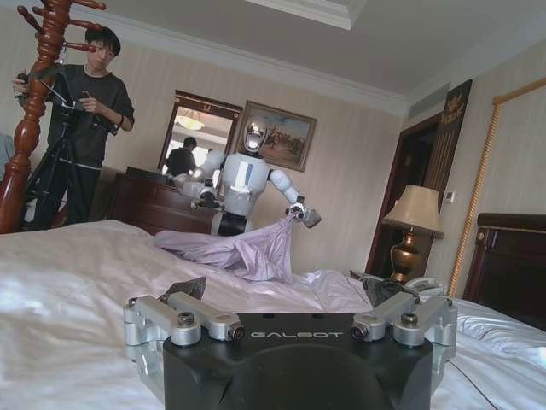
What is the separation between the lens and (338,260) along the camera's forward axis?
3.74 m

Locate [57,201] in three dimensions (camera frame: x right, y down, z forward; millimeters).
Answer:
(-1376, -39, 2155)

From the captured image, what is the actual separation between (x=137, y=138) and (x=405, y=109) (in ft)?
9.81

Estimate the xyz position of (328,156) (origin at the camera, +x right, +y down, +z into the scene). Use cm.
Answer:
(66.3, -56.3, 373.4)

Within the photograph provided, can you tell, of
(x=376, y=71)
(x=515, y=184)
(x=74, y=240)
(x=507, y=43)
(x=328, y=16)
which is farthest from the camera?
(x=376, y=71)

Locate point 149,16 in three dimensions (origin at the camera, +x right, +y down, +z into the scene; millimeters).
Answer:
(-1216, -1935, 3367)

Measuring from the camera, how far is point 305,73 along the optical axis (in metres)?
3.71

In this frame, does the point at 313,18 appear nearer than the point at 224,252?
No

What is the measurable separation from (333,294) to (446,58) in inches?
101.91

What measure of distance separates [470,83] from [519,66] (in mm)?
492

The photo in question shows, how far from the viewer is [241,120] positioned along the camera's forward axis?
3.68 m

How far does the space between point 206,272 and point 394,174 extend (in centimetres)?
299.2

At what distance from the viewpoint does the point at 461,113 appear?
101.72 inches

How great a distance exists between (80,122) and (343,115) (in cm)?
266.1

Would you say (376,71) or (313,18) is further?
(376,71)

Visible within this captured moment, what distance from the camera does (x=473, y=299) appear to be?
1898 mm

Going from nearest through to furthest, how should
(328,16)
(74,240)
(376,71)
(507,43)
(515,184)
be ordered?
(74,240)
(515,184)
(507,43)
(328,16)
(376,71)

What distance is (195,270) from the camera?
1.17m

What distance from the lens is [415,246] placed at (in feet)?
7.97

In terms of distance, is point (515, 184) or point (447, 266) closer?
point (515, 184)

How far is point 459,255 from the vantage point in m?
2.18

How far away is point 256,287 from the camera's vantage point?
1.16 meters

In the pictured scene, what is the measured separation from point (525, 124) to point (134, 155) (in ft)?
11.17
